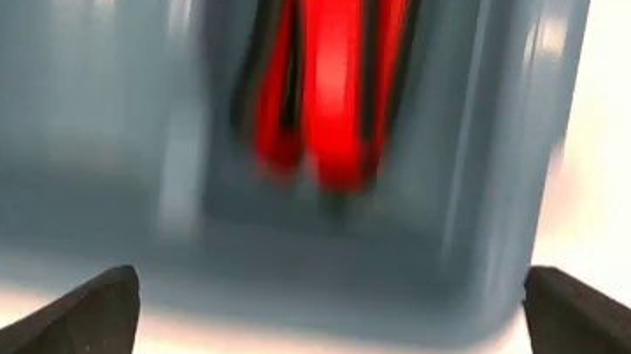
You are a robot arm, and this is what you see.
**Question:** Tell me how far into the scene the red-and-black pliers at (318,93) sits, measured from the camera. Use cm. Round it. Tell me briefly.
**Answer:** The camera depth at the red-and-black pliers is 28cm.

